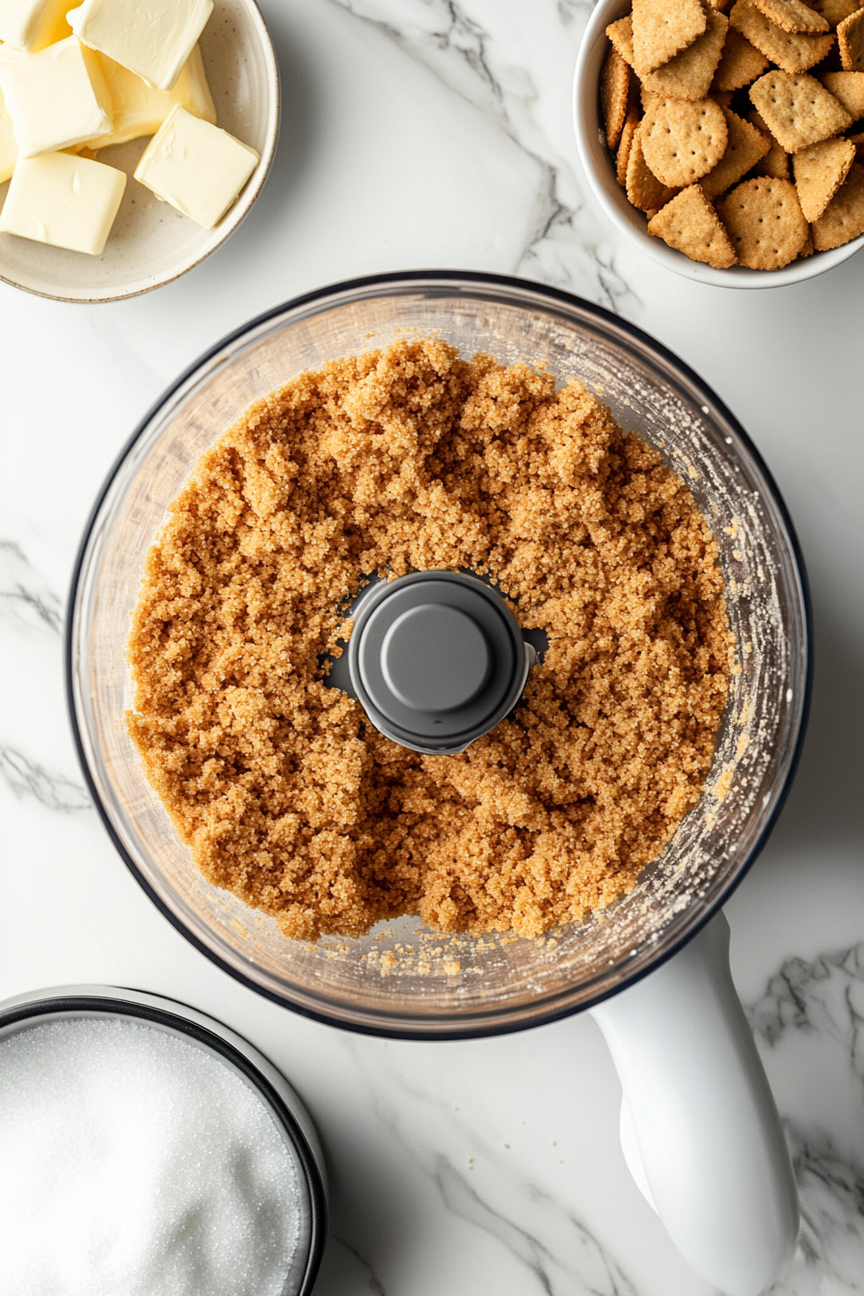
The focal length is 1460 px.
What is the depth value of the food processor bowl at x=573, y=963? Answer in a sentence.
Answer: The distance from the camera to the food processor bowl at x=573, y=963 is 15.2in.
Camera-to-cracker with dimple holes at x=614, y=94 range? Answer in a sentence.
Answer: From the lens, the cracker with dimple holes at x=614, y=94 is about 16.0in away.
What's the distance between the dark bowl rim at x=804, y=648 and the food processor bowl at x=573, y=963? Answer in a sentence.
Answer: Measured in 3D, the distance from the dark bowl rim at x=804, y=648 to the food processor bowl at x=573, y=963 is 4.0in.
